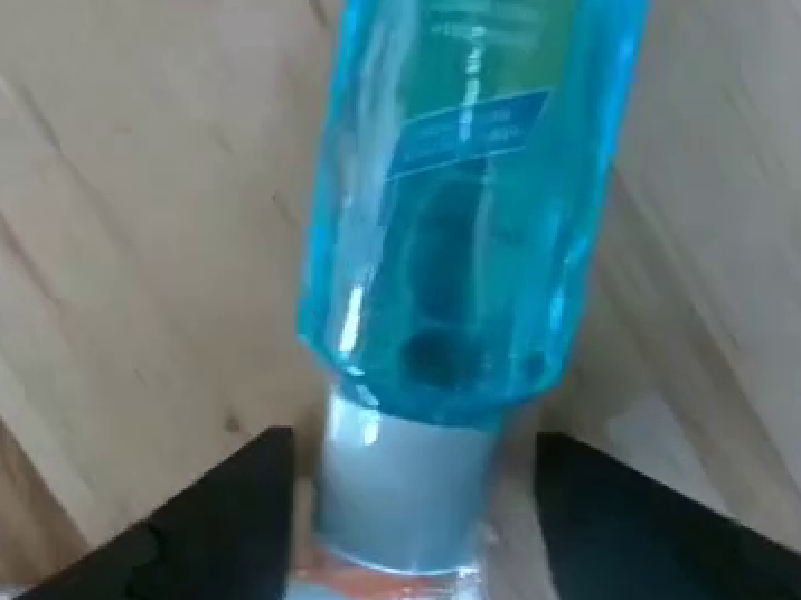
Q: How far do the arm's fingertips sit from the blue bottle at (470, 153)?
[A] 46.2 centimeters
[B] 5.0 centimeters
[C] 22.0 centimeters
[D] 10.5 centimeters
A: [B] 5.0 centimeters
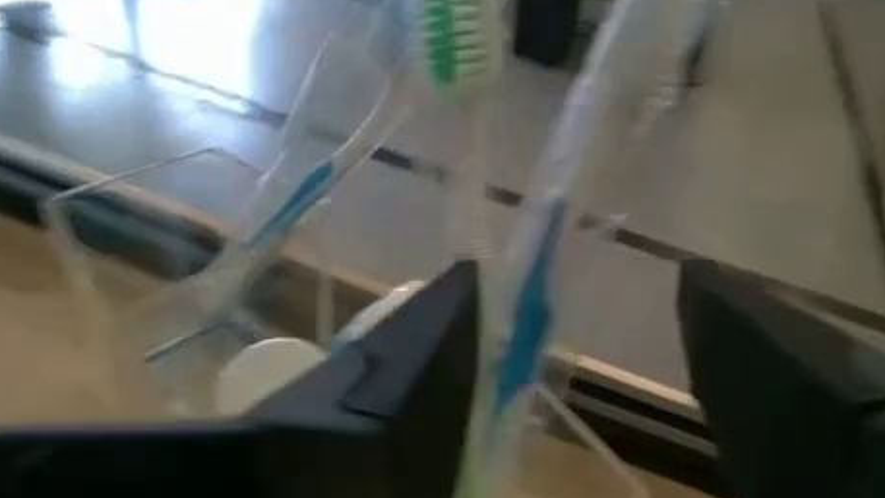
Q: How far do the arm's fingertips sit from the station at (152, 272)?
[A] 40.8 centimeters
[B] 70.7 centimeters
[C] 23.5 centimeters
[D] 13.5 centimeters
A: [C] 23.5 centimeters
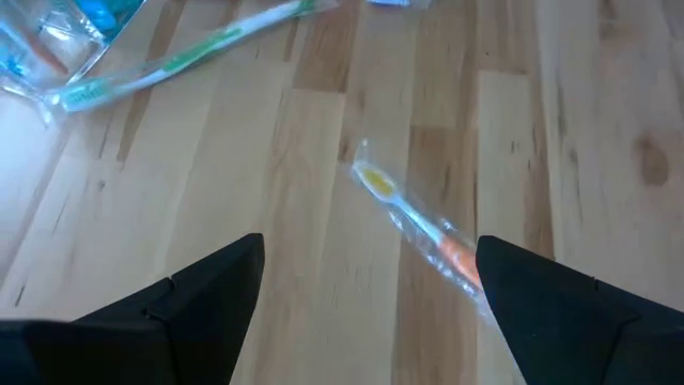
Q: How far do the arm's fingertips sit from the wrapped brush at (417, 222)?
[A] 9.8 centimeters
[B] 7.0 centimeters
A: [A] 9.8 centimeters
